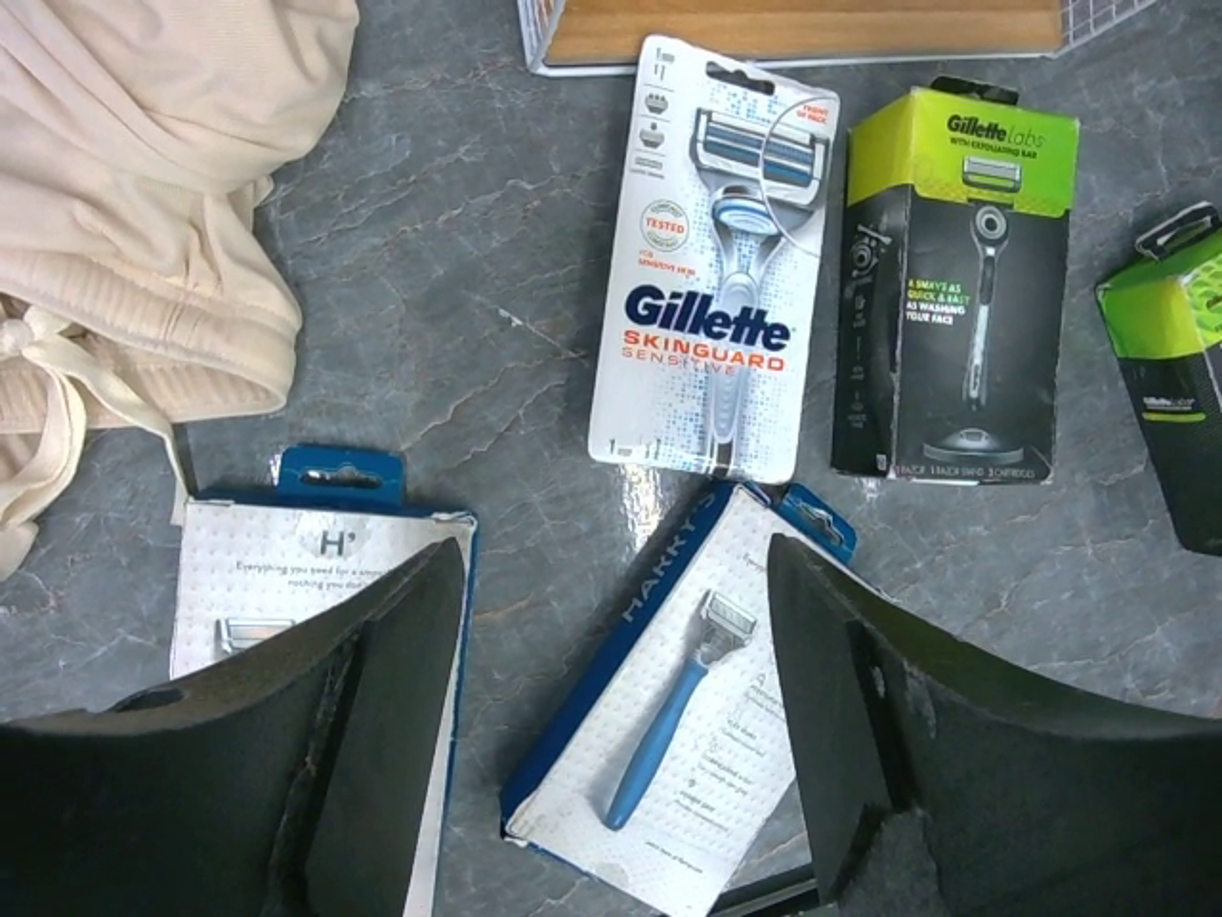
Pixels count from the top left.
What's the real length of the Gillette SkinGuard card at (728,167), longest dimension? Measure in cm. ~19.6 centimeters.
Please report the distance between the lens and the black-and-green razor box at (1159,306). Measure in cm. ~40.4 centimeters.
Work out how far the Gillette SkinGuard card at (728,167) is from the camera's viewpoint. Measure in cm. ~35.3 centimeters.
